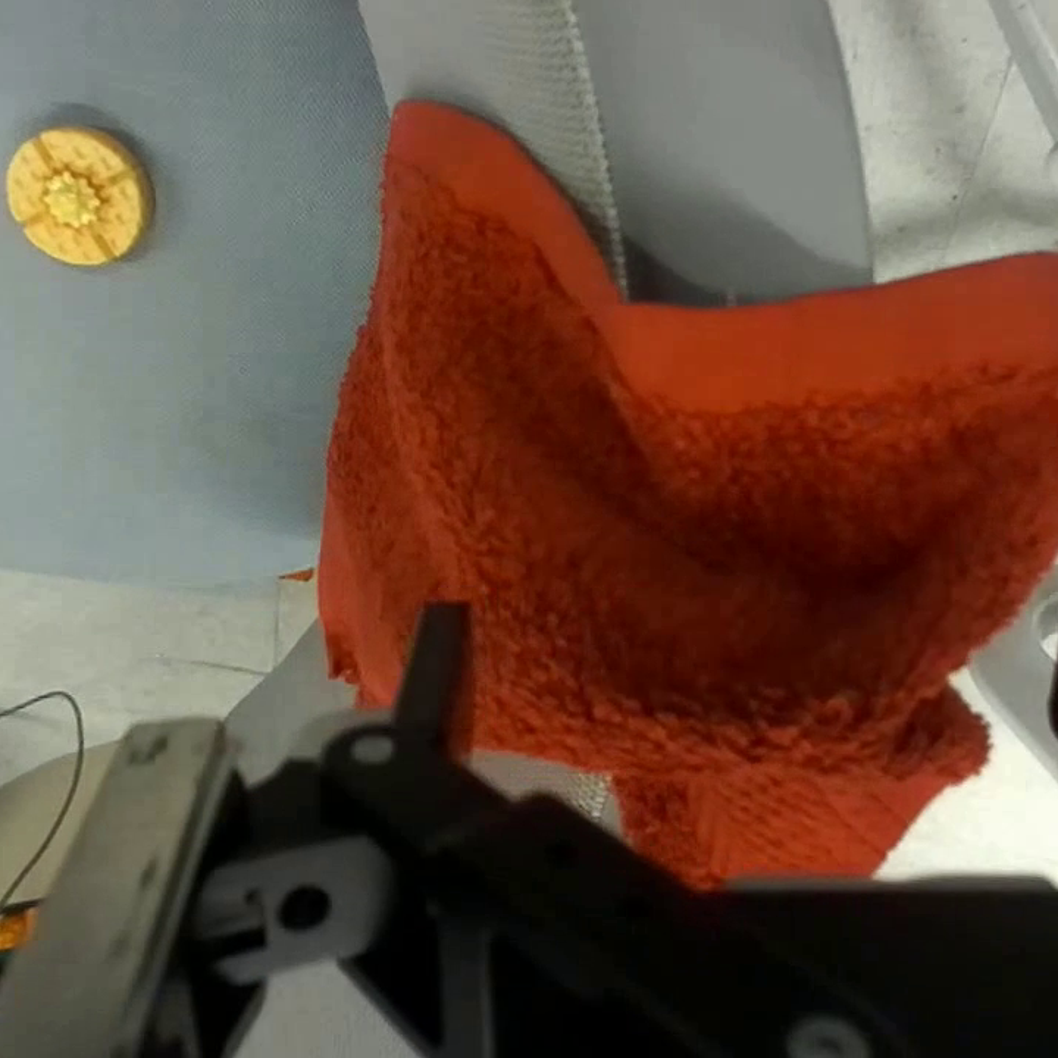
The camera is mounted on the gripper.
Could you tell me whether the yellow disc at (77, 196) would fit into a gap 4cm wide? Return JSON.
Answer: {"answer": false}
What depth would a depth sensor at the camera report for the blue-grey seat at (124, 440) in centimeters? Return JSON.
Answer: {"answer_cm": 67.2}
